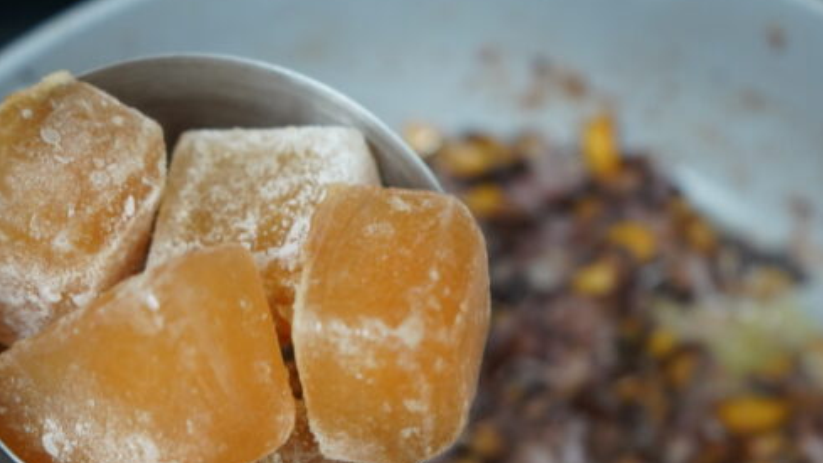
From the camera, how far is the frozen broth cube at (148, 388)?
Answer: about 10.4 inches
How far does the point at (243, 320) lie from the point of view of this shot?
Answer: about 10.5 inches
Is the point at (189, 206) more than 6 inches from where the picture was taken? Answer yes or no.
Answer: yes
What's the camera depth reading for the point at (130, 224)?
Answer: about 11.4 inches
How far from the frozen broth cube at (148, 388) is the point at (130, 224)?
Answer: about 1.5 inches
